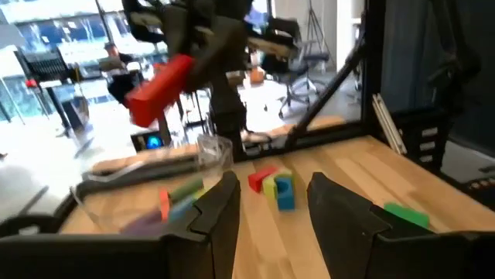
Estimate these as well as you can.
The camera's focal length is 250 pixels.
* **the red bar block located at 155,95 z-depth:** 5.9 in
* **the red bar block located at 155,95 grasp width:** 0.8 in
